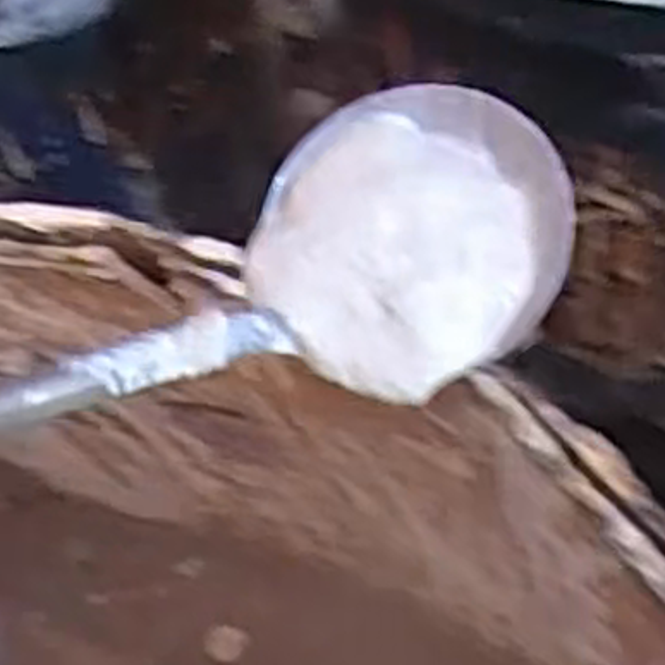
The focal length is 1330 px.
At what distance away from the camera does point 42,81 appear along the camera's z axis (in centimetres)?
77.6

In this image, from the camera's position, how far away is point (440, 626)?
4.197 feet

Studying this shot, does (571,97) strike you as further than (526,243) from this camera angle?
Yes

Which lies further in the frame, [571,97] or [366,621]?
[366,621]

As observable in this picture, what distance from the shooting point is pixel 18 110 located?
2.599 feet

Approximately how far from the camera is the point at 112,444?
1.06 metres

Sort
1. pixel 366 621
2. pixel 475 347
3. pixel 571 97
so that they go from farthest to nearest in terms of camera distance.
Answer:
1. pixel 366 621
2. pixel 571 97
3. pixel 475 347

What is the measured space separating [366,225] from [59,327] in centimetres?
39.2

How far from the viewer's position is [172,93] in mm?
852

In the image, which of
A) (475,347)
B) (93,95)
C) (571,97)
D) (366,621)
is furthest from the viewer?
(366,621)

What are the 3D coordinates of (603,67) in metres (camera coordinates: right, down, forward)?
(0.118, -0.115, 0.565)

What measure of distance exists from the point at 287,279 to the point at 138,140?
485 millimetres

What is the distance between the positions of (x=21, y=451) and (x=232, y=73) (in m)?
0.44

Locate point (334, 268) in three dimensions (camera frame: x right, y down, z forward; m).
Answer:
(0.001, -0.019, 0.393)

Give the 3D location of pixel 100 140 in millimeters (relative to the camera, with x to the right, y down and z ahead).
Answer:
(-146, -122, 842)

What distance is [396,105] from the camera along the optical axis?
0.42 meters

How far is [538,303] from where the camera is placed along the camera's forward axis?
390 millimetres

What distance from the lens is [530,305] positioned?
0.39 meters

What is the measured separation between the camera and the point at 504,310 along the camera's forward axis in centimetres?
38.5

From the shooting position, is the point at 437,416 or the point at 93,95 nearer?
the point at 437,416

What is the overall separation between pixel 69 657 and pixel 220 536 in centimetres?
18.7

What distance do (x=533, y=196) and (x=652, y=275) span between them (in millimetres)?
359

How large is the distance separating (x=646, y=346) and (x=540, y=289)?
1.494 feet
